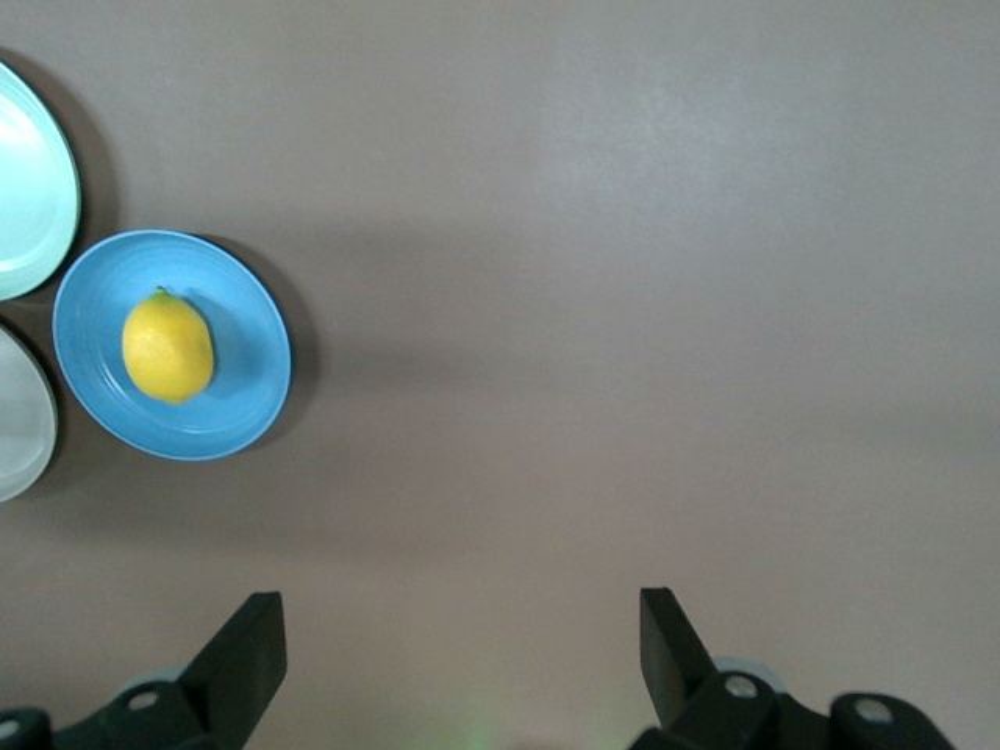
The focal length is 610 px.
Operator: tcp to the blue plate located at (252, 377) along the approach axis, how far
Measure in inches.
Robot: 14.1 in
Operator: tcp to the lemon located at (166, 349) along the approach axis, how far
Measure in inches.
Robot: 11.9 in
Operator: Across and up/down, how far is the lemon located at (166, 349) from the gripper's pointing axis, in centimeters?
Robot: left: 24.2 cm / up: 4.7 cm
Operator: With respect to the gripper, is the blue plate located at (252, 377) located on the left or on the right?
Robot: left
